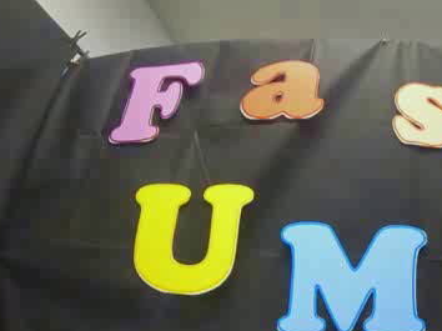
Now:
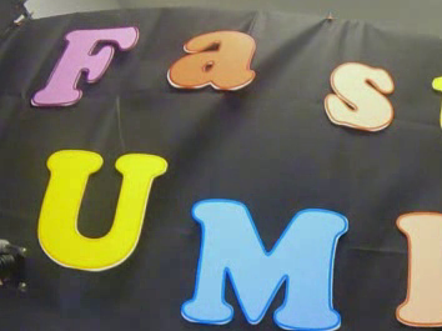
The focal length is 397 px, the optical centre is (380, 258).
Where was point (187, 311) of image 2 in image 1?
[283, 326]
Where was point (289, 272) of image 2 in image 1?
[375, 286]
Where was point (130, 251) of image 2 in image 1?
[226, 275]
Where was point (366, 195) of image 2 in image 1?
[441, 209]
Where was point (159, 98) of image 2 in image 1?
[235, 130]
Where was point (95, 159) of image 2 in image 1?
[183, 191]
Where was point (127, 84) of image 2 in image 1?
[202, 118]
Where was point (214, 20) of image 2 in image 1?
[274, 51]
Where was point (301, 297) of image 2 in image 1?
[388, 308]
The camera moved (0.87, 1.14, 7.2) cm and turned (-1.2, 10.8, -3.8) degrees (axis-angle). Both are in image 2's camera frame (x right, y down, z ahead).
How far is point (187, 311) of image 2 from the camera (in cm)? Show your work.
Same point in image 1: (283, 326)
Lens distortion: too large to triangulate
Estimated depth ≈ 78.0 cm
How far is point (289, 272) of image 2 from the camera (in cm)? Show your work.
Same point in image 1: (375, 286)
Lens distortion: small
Corrected for the turn = (375, 286) rotated by (1.2, -10.8, 3.8) degrees = (298, 275)
Parallax in x = 298 - 289 = 9 px, too small to triangulate
Estimated depth ≈ 84.7 cm
